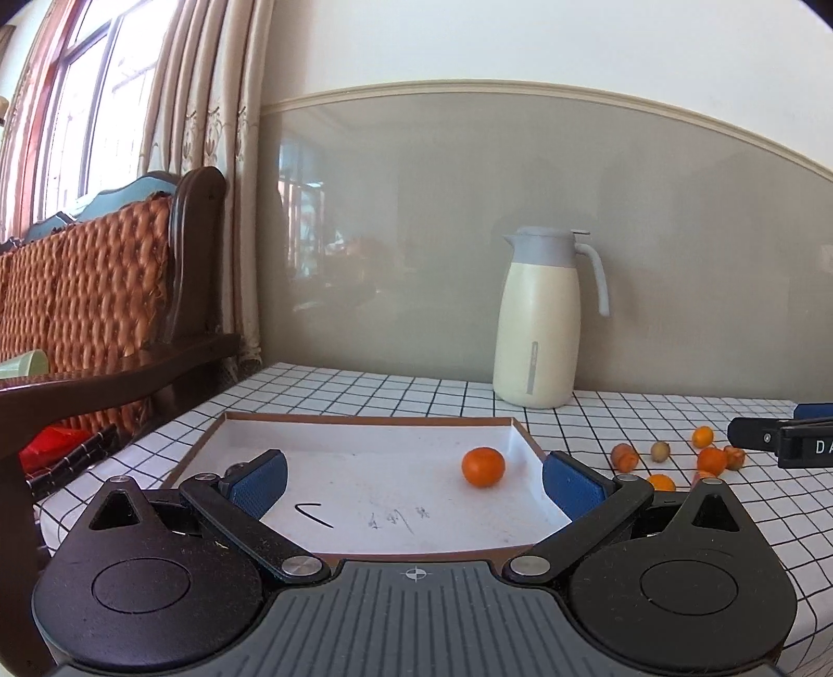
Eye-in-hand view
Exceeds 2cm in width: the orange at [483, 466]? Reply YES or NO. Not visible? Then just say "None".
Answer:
YES
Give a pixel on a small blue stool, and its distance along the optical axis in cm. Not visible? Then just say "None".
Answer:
None
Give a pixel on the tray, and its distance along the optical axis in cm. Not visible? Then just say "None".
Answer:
[365, 424], 42cm
